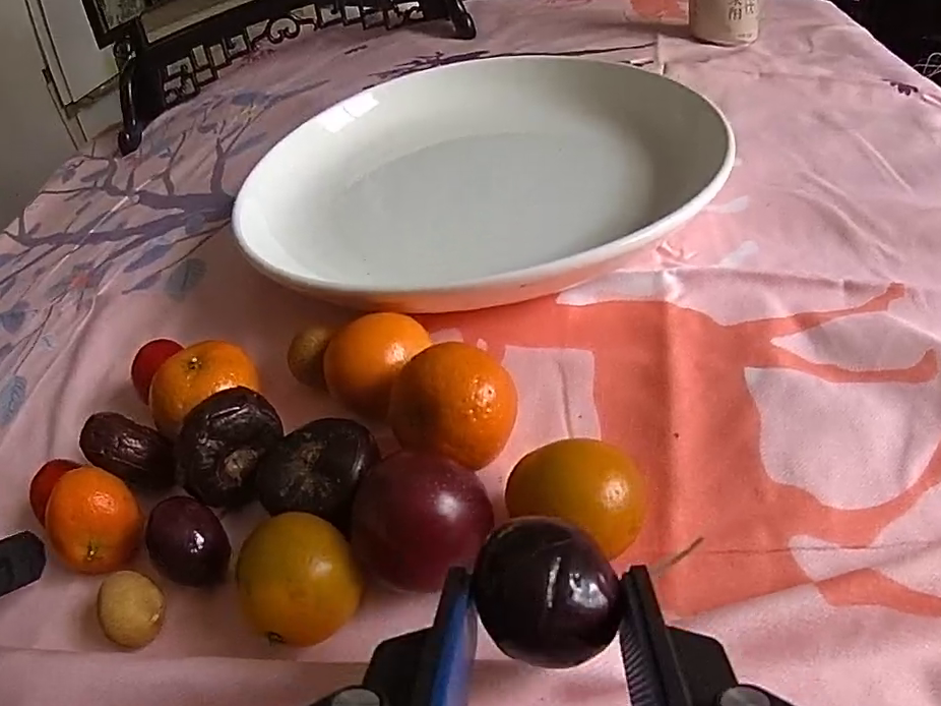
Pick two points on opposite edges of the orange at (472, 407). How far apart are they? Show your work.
Actual size ≈ 3.9 cm
Edge pixels: (395, 384), (515, 420)
Size in pixels = √((515 − 395)² + (420 − 384)²) = 125 px
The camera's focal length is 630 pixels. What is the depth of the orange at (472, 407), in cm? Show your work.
Depth = focal length × actual size / size in pixels = 630 × 3.9 / 125 = 19.7 cm
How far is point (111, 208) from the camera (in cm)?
40.1
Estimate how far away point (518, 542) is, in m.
0.116
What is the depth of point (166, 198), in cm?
38.3
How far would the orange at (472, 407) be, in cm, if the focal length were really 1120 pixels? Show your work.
Depth = focal length × actual size / size in pixels = 1120 × 3.9 / 125 = 34.9 cm
